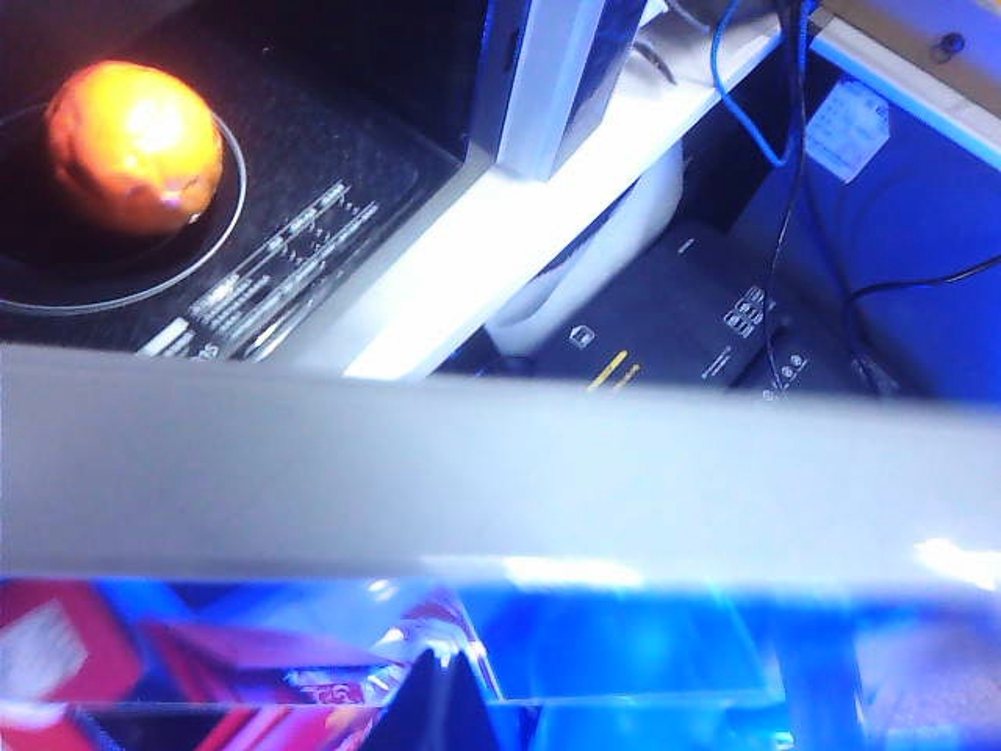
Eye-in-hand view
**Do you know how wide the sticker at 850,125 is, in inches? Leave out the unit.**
2.7

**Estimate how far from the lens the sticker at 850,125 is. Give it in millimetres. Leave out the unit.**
687

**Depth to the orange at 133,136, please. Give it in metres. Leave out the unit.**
0.308

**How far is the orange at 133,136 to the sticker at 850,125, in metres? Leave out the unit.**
0.633

